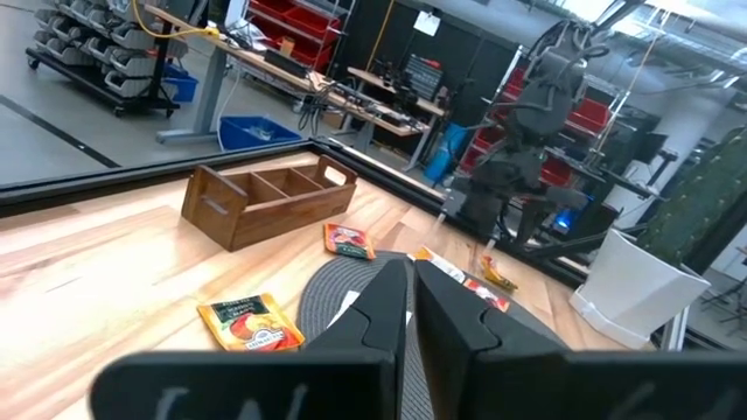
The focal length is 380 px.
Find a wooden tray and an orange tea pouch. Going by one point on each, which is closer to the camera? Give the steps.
Wooden tray: pixel (281, 209), depth ≈ 43.2 cm
Orange tea pouch: pixel (346, 240), depth ≈ 49.9 cm
Compare the depths: 43.2 < 49.9
Closer to the camera: wooden tray
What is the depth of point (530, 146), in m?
0.517
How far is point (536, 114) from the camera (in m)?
0.470
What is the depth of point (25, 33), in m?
3.287
